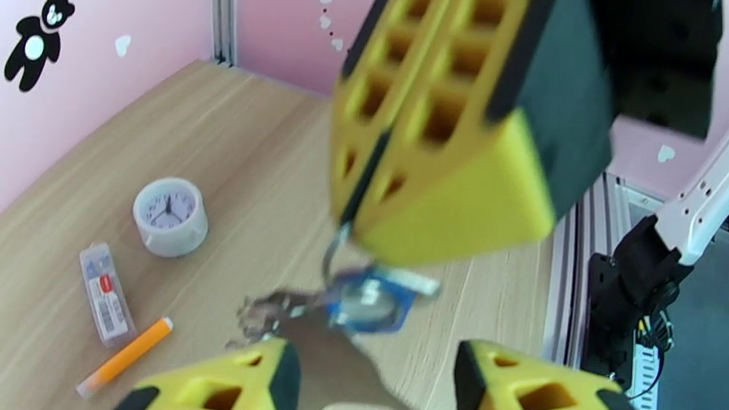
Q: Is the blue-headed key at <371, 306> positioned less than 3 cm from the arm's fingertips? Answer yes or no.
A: Yes.
